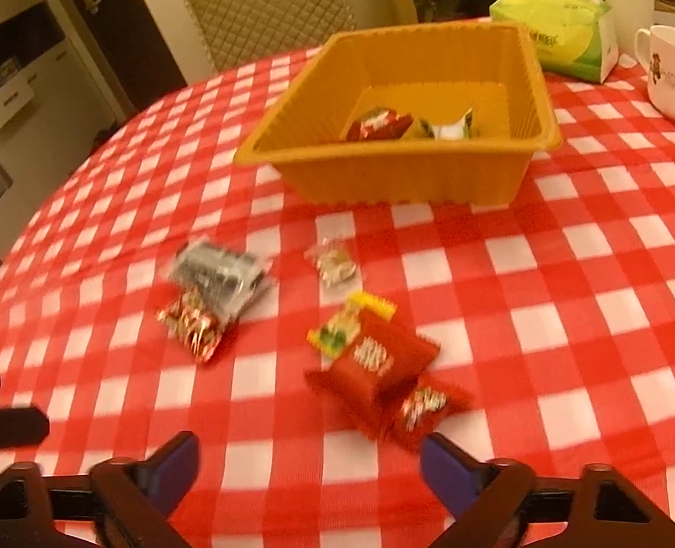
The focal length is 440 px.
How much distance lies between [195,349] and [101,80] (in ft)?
10.57

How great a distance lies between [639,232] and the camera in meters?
0.25

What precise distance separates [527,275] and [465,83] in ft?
0.93

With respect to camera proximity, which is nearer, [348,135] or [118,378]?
[118,378]

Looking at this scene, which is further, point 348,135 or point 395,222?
point 348,135

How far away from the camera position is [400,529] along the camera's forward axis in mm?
168

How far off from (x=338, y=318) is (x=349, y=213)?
3.98 inches

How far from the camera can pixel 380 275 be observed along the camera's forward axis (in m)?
0.28

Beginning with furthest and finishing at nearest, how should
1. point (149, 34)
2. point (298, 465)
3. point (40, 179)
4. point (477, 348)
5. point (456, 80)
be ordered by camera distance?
point (149, 34), point (40, 179), point (456, 80), point (477, 348), point (298, 465)

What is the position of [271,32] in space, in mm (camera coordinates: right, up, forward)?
(-175, 697, 1109)

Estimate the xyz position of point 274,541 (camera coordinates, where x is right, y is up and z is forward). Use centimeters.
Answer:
(-2.8, -12.4, 17.7)

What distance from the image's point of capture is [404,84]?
1.513 feet

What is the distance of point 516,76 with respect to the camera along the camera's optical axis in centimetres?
35.8

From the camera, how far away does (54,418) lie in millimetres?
268

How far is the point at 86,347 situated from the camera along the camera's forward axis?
1.011 ft

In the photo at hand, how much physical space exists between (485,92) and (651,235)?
23.9 cm

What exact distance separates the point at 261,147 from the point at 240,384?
0.570 ft

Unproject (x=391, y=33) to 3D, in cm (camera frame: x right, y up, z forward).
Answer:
(6.2, 26.8, 43.3)

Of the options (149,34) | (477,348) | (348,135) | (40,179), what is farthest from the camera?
(149,34)

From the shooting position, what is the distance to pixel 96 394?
27.2 centimetres

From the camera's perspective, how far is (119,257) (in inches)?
14.73

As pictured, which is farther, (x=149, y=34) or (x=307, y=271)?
(x=149, y=34)

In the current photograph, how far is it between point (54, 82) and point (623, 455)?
3115 mm
